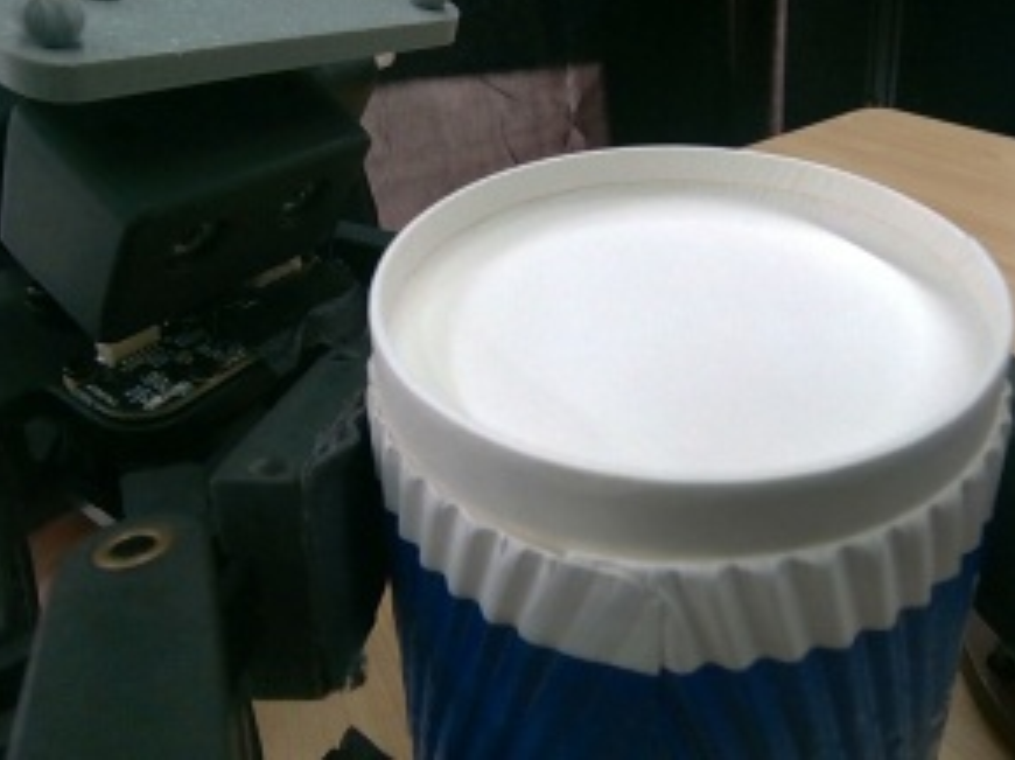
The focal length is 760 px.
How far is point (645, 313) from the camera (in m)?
0.076
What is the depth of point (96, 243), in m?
0.107
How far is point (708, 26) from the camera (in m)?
1.385
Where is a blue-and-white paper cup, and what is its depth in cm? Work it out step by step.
Position in the image: (694, 330)
Edges: (379, 451), (999, 451)
Size in pixels = 999 - 379 = 620 px
Real size ≈ 5.6 cm
Distance from the camera = focal length × real size / size in pixels = 760 × 5.6 / 620 = 6.9 cm
